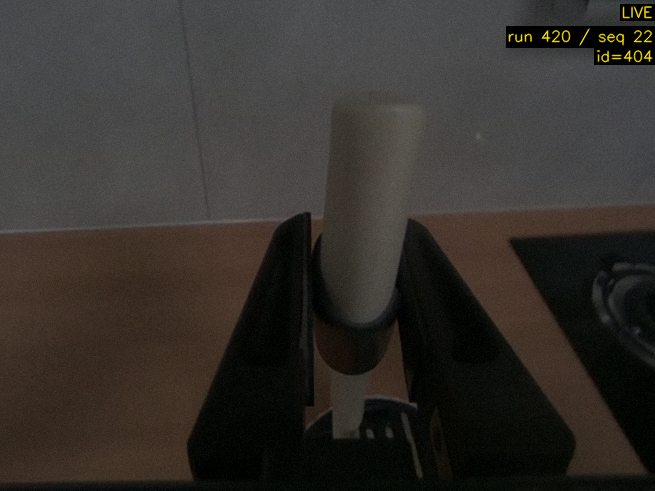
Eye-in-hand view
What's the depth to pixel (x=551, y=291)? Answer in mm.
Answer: 649 millimeters, roughly.
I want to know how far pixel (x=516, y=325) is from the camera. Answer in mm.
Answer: It's 610 millimeters away.
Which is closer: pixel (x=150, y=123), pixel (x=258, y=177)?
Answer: Pixel (x=150, y=123) is the nearer one.
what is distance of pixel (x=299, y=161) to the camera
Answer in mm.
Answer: 677 millimeters, roughly.
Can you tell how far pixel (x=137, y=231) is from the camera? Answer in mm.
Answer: About 719 millimeters.
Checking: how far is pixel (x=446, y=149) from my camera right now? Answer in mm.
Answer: Approximately 694 millimeters.
